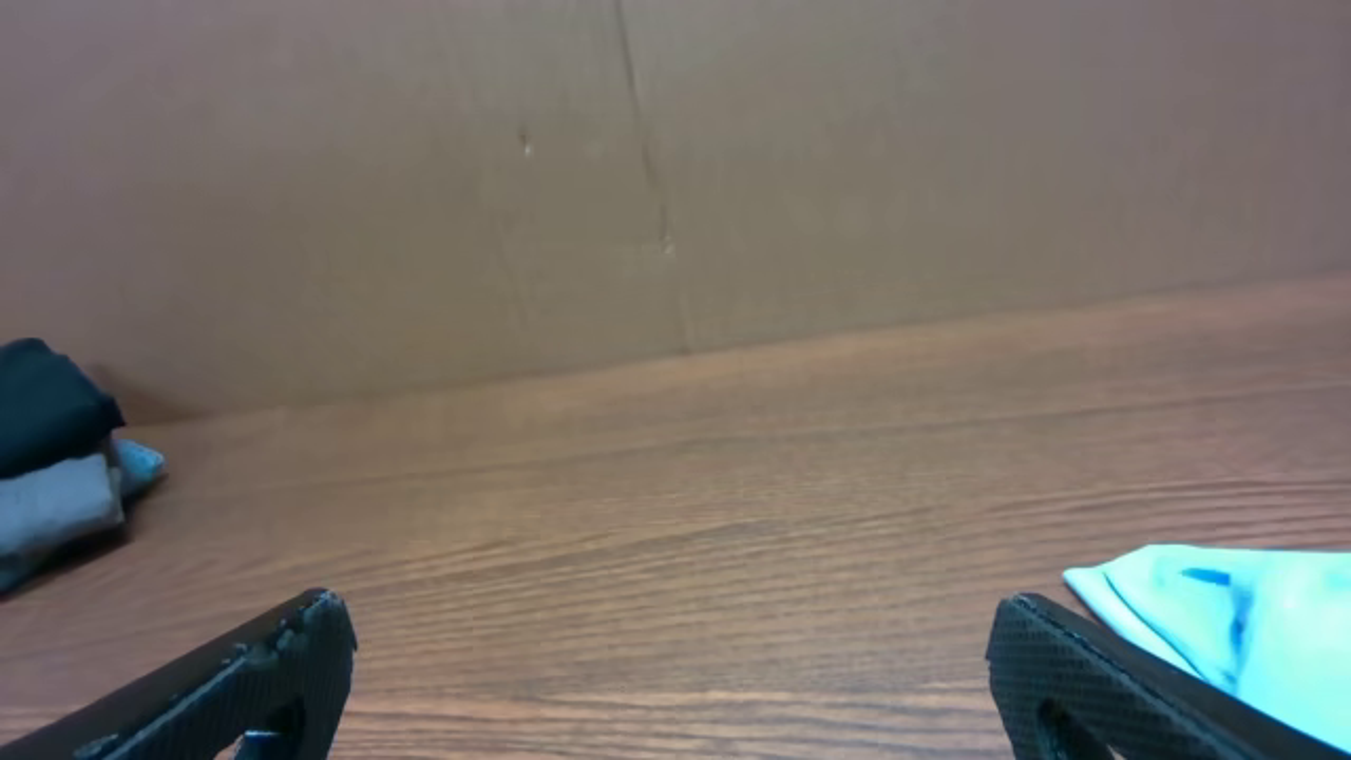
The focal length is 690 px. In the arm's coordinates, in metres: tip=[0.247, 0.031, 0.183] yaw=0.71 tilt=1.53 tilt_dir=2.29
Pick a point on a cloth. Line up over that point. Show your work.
Cloth: at (1278, 621)
Spot straight below the gripper: below the picture
Gap right in the picture ~ 0.180 m
Gap up in the picture ~ 0.099 m
Picture right, in the arm's axes = (cos(yaw), sin(yaw)) = (cos(0.71), sin(0.71)) = (0.758, 0.652)
Picture up, in the arm's axes = (-sin(yaw), cos(yaw)) = (-0.652, 0.758)
Move = gap right * picture right + gap up * picture up = 0.180 * (0.758, 0.652) + 0.099 * (-0.652, 0.758) = (0.072, 0.192) m
Target = tip + move = (0.247, 0.031) + (0.072, 0.192) = (0.319, 0.223) m
Length of the move = sqrt(0.072**2 + 0.192**2) = 0.205 m
Already lined up (within 0.02 m)? 0.205 >= 0.02, so no
